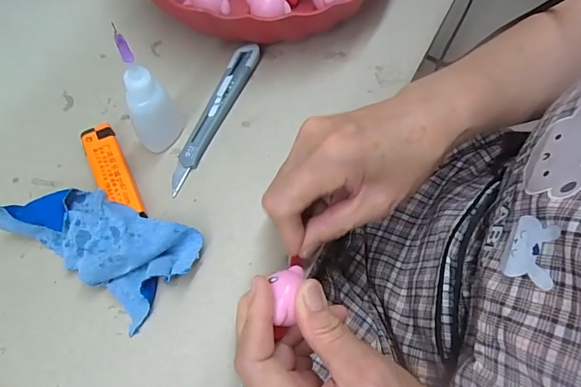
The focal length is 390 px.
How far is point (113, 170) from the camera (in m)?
0.27
